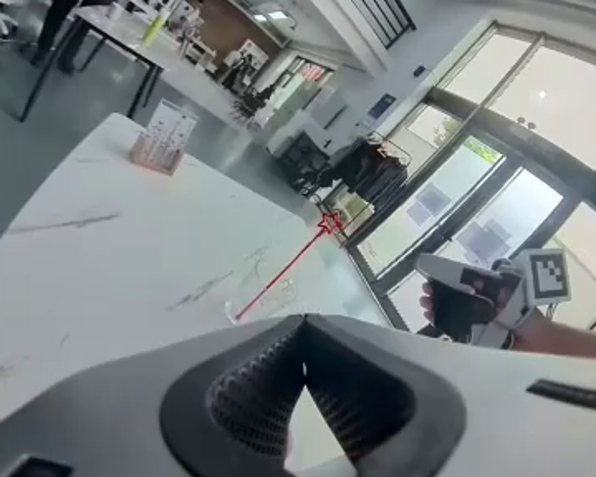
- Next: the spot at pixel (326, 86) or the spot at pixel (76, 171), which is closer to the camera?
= spot at pixel (76, 171)
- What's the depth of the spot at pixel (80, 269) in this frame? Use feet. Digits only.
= 0.9
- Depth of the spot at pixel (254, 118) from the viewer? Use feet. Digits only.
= 15.6
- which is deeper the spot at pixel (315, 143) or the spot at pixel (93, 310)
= spot at pixel (315, 143)
